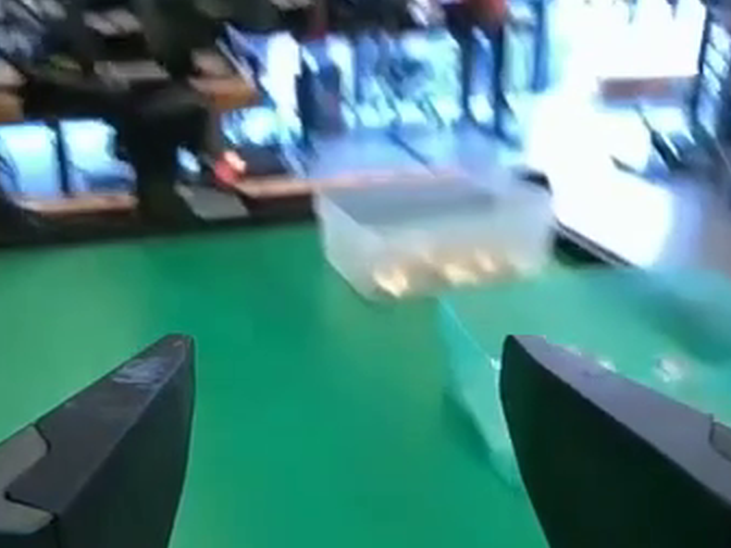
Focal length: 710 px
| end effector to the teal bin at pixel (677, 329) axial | 31.9cm |
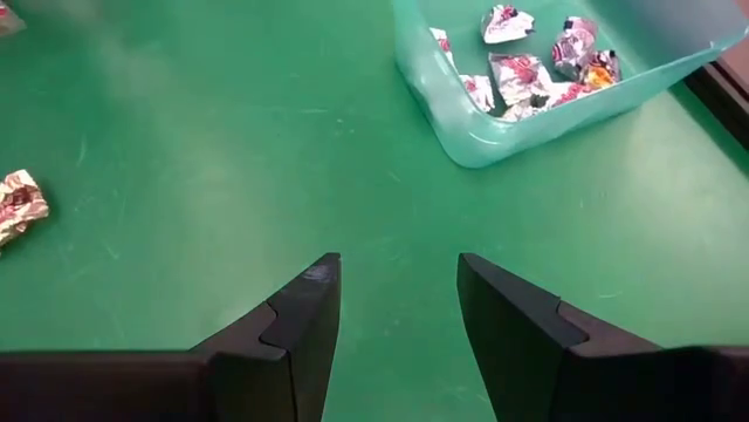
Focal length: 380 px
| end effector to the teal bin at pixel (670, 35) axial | 18.6cm |
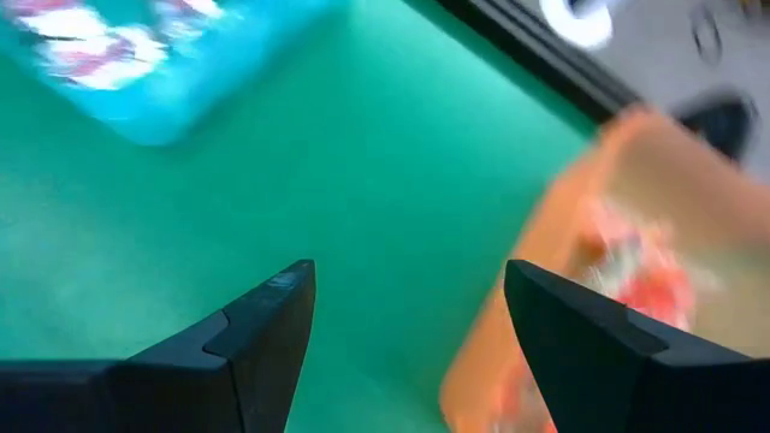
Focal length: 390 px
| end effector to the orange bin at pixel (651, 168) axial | 11.9cm |
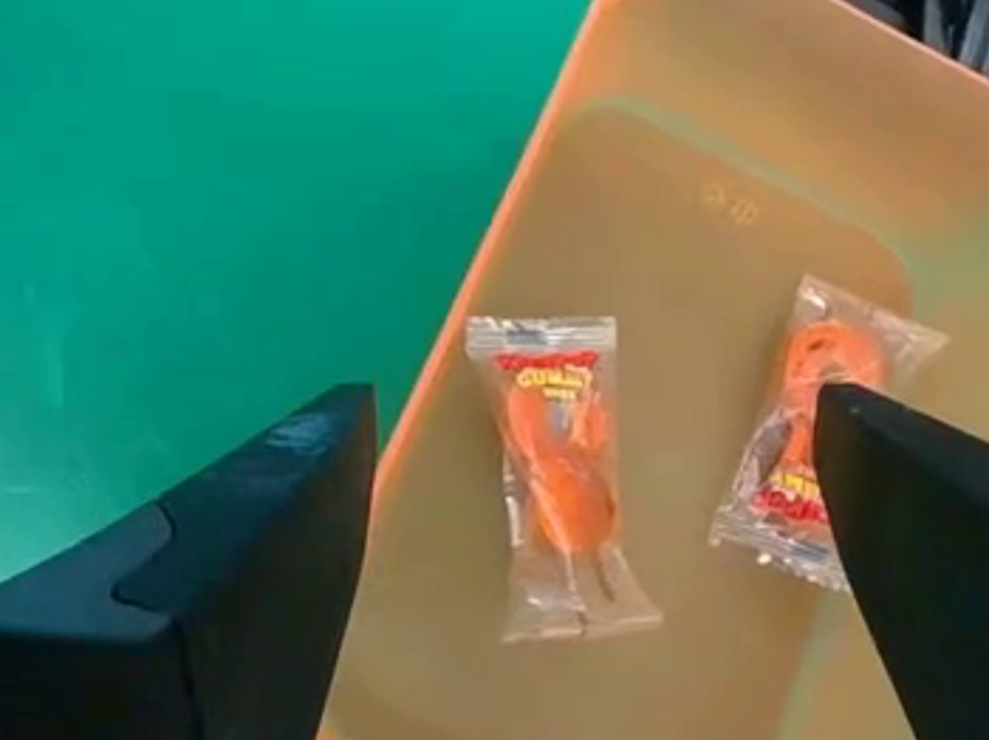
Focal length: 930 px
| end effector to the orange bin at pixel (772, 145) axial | 13.9cm |
